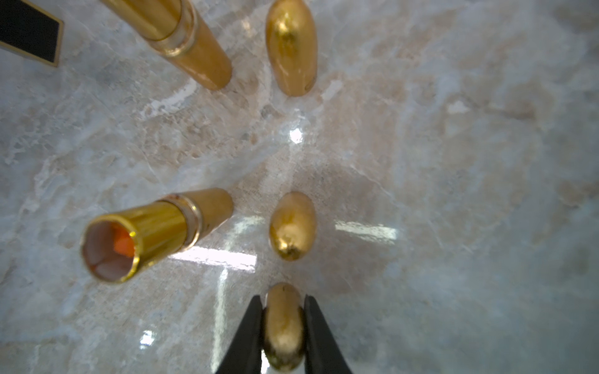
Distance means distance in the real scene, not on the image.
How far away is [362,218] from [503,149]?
0.215ft

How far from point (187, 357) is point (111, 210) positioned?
0.09 metres

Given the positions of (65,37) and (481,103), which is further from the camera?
(65,37)

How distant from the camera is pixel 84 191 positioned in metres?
0.12

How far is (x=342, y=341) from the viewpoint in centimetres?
10.6

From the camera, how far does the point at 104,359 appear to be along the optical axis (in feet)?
0.40

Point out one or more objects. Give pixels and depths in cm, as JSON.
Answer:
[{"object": "bullet-shaped gold cap", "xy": [284, 327], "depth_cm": 6.8}]

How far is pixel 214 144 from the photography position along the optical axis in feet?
0.35

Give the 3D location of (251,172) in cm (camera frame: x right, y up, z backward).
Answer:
(-1.7, 0.7, -10.4)

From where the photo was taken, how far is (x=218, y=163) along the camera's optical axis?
10.6 centimetres

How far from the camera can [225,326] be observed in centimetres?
11.2

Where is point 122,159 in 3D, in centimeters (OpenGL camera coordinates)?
(-8.8, 1.4, -11.2)

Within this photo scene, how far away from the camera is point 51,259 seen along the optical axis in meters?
0.12

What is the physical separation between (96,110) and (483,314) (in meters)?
0.21

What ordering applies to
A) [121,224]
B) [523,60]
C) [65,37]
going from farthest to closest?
[65,37]
[523,60]
[121,224]

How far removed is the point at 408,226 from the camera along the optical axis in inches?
3.85

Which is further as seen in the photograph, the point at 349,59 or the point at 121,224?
the point at 349,59

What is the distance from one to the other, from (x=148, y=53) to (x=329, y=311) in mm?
152
